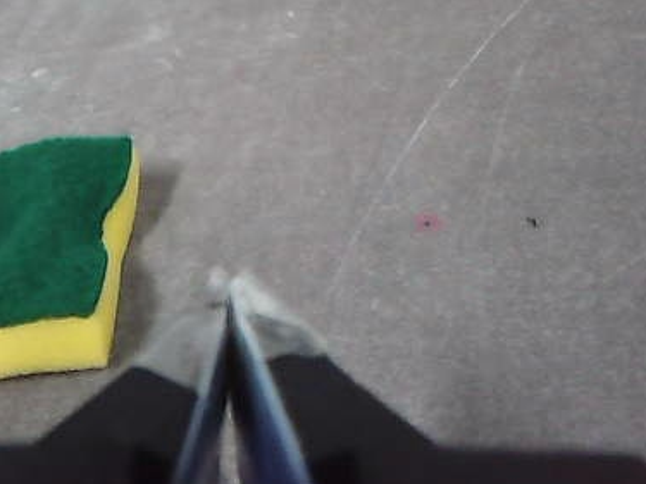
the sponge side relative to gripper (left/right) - Left
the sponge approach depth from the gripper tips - 11.0 centimeters
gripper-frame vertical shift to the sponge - Down: 7.4 centimeters
